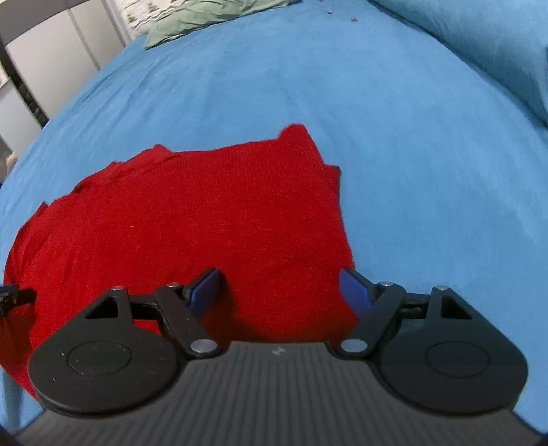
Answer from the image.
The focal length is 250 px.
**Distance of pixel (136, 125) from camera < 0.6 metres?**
Yes.

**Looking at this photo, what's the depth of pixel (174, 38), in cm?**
~72.9 centimetres.

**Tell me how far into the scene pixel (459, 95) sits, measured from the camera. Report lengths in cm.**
~19.7 centimetres.

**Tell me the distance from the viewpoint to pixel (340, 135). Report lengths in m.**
~0.195 metres.

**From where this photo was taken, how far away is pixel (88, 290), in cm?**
~15.5 centimetres.

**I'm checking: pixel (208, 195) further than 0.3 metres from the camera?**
No.

